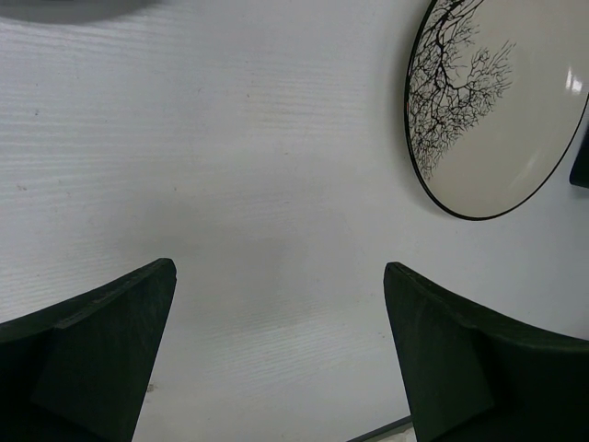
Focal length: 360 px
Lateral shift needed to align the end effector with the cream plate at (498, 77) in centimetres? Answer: 18.2 to the right
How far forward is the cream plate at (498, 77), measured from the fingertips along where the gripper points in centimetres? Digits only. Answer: 21.0
